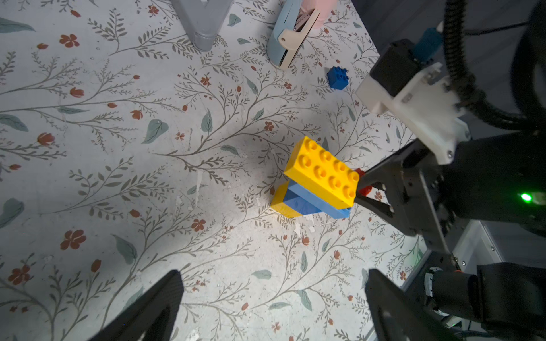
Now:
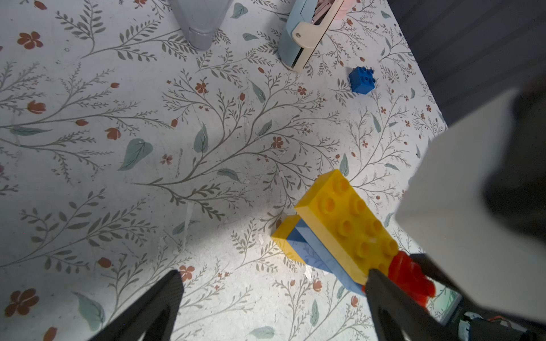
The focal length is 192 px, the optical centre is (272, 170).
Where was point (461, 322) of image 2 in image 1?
[427, 274]
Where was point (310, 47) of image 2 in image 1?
[293, 49]
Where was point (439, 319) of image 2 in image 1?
[408, 273]
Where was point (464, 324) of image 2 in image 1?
[428, 276]
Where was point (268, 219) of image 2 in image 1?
[264, 186]
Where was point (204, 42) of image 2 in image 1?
[207, 44]
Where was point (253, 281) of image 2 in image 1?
[253, 234]
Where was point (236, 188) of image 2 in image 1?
[236, 161]
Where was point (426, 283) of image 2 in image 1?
moved
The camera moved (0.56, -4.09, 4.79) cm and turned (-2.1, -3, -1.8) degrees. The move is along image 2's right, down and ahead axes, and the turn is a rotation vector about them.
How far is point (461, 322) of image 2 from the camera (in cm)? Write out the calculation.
In image 1: (427, 274)
Lens distortion: small, but non-square pixels can throw off triangulation
Estimated depth ≈ 28.6 cm
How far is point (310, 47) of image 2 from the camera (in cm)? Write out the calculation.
In image 1: (293, 49)
Lens distortion: small, but non-square pixels can throw off triangulation
Estimated depth ≈ 24.6 cm
